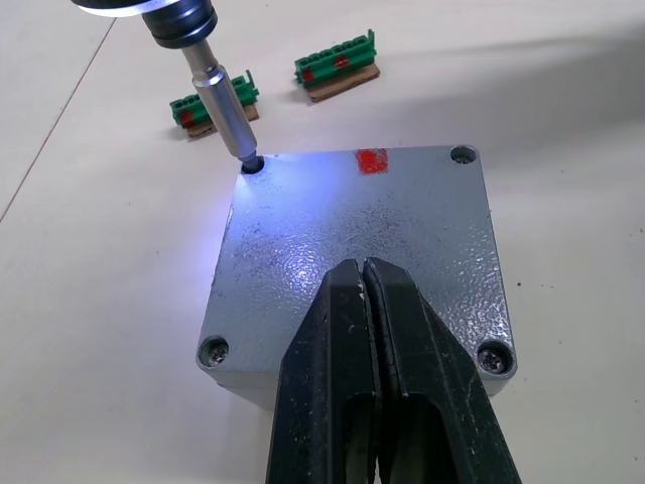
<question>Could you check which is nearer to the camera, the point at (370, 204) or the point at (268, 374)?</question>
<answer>The point at (268, 374)</answer>
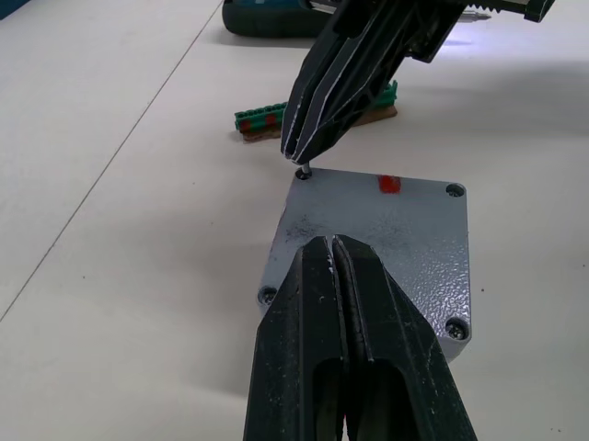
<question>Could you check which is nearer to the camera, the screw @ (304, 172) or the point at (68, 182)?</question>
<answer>The screw @ (304, 172)</answer>
